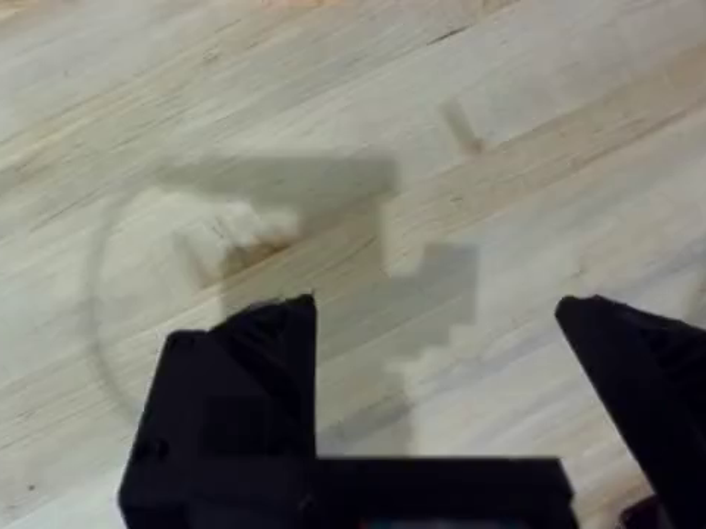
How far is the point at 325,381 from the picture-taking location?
16.09 inches

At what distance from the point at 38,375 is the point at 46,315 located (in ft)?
0.15

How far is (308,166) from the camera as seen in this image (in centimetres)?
39.7

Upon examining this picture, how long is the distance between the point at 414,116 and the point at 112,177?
0.740 ft

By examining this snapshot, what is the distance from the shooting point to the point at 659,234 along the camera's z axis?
44.6 cm

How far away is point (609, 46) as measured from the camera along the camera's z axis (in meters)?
0.43

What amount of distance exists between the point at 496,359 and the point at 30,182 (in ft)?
1.22

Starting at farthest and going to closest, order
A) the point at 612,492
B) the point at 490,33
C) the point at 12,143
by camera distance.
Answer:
the point at 612,492 > the point at 490,33 > the point at 12,143

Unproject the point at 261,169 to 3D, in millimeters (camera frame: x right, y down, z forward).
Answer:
(-68, -70, 391)

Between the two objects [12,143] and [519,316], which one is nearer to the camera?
[12,143]

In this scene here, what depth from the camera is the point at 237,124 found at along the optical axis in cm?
38.7

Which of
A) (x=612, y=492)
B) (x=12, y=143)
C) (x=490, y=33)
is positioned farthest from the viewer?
(x=612, y=492)

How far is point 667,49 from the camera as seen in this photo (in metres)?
0.44

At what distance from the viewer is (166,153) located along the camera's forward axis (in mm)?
380

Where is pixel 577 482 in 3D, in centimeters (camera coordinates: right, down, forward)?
(18.2, 17.8, 44.9)

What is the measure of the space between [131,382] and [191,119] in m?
0.20

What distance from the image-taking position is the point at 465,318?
424 millimetres

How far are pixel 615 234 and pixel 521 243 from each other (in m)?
0.08

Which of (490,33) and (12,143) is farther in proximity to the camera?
(490,33)

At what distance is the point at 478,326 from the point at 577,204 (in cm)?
12.3

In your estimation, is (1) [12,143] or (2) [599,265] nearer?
(1) [12,143]

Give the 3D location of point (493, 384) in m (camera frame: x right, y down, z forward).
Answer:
(0.110, 0.095, 0.431)

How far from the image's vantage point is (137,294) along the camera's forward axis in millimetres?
382
